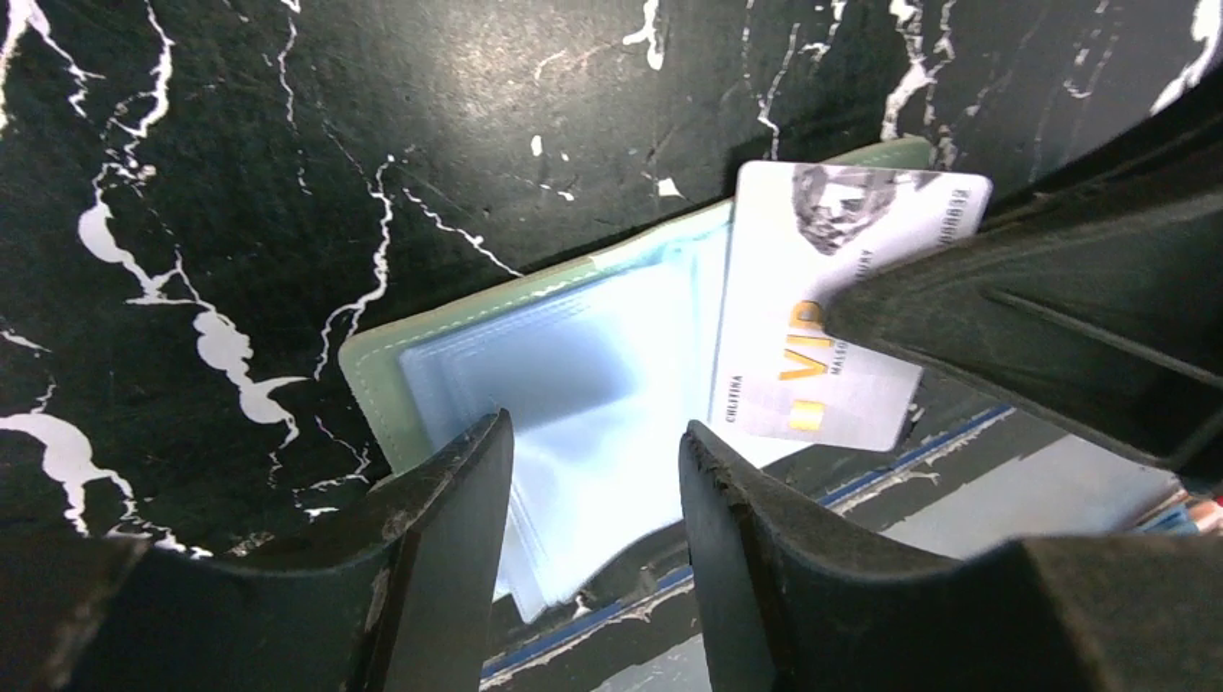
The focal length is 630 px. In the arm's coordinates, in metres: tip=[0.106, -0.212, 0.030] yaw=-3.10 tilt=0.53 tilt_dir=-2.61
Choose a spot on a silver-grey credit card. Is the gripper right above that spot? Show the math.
Silver-grey credit card: pixel (773, 296)
Spot straight below the gripper: (563, 389)
Offset right in the image: about 0.056 m
Offset up in the image: about 0.019 m
Image right, in the arm's axes = (cos(yaw), sin(yaw)) = (cos(-3.10), sin(-3.10)) = (-0.999, -0.042)
Image up, in the arm's axes = (-sin(yaw), cos(yaw)) = (0.042, -0.999)
Move = offset right * image right + offset up * image up = 0.056 * (-0.999, -0.042) + 0.019 * (0.042, -0.999) = (-0.055, -0.021) m
Target = tip + move = (0.106, -0.212) + (-0.055, -0.021) = (0.051, -0.233) m
Distance to move = sqrt((-0.055)^2 + (-0.021)^2) = 0.059 m
Lined up (within 0.02 m)? 0.059 >= 0.02, so no
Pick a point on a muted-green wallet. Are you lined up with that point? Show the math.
Muted-green wallet: pixel (378, 378)
Spot straight below the gripper: (563, 389)
Offset right in the image: about -0.042 m
Offset up in the image: about 0.019 m
Image right, in the arm's axes = (cos(yaw), sin(yaw)) = (cos(-3.10), sin(-3.10)) = (-0.999, -0.042)
Image up, in the arm's axes = (-sin(yaw), cos(yaw)) = (0.042, -0.999)
Move = offset right * image right + offset up * image up = -0.042 * (-0.999, -0.042) + 0.019 * (0.042, -0.999) = (0.043, -0.017) m
Target = tip + move = (0.106, -0.212) + (0.043, -0.017) = (0.149, -0.229) m
Distance to move = sqrt(0.043^2 + (-0.017)^2) = 0.046 m
Lined up (within 0.02 m)? 0.046 >= 0.02, so no
